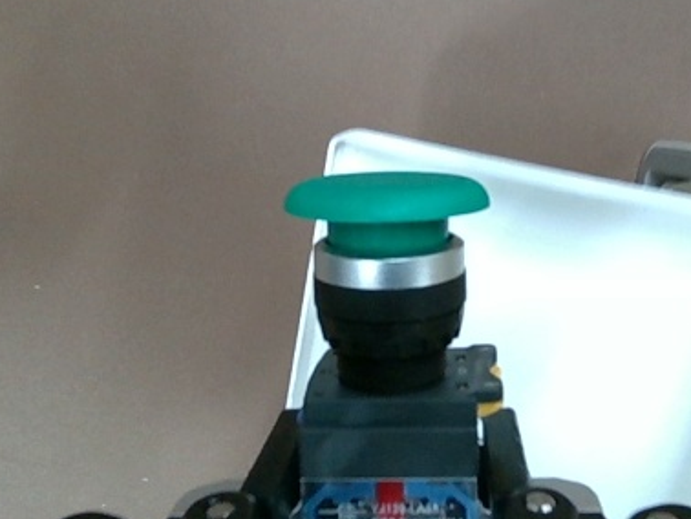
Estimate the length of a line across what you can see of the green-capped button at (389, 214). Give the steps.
Real span ~ 3.1 cm
Opposite edges: (293, 214), (459, 214)
Apparent span = 459 - 293 = 166 px
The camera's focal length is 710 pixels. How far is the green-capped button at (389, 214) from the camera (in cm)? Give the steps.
Distance = focal length * real span / apparent span = 710 * 3.1 / 166 = 13.3 cm
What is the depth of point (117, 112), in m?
0.322
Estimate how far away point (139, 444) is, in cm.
34.7
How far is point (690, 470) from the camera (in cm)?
27.2
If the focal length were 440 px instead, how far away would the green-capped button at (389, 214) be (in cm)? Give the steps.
Distance = focal length * real span / apparent span = 440 * 3.1 / 166 = 8.2 cm
